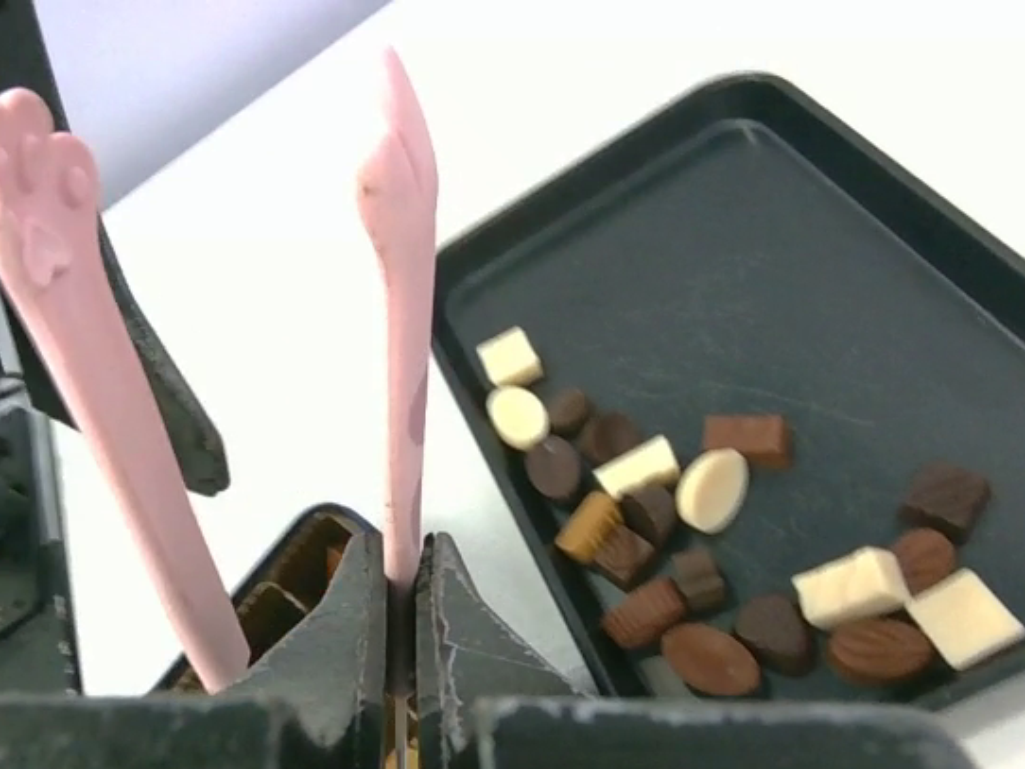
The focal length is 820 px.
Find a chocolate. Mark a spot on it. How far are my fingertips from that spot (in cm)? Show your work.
Where the fingertips would meet: at (405, 548), depth ≈ 15.0 cm
Chocolate: at (950, 492), depth ≈ 31.6 cm
Ahead = object depth − fingertip depth = 31.6 − 15.0 = 16.6 cm
Right of the fingertips ≈ 21.0 cm
Down from the fingertips ≈ -0.3 cm
Straight-line distance = √(ahead² + right² + down²) = √(16.6² + 21.0² + (-0.3)²) = 26.8 cm
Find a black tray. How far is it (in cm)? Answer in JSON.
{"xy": [732, 273], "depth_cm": 42.5}
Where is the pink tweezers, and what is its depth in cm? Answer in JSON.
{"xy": [31, 174], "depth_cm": 9.2}
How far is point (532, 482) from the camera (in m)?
0.41
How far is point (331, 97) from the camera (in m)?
0.68
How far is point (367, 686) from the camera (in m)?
0.08
